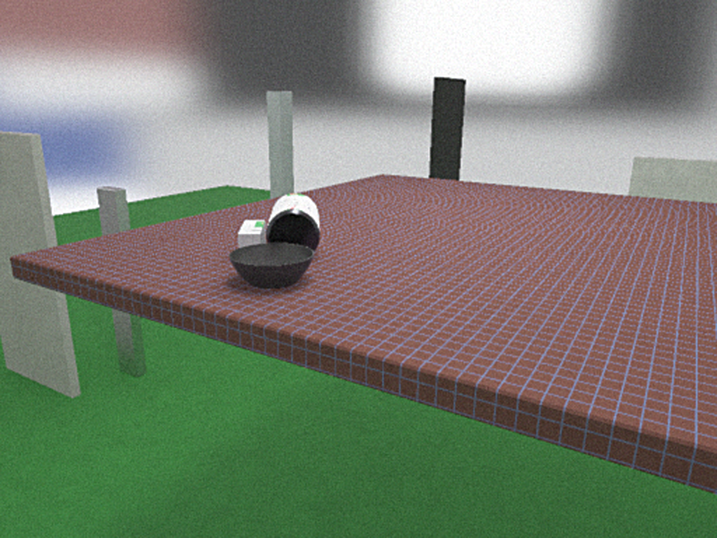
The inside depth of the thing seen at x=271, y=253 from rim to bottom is 2.8 centimetres.
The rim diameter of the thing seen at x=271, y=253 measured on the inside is 9.0 centimetres.
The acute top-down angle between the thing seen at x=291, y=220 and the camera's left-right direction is 85°.
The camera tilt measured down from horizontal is 17°.
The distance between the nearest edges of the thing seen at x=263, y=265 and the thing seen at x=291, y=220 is 2.5 centimetres.
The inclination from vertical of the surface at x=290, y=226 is 0°.
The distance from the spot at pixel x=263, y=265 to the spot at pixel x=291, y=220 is 12.1 centimetres.
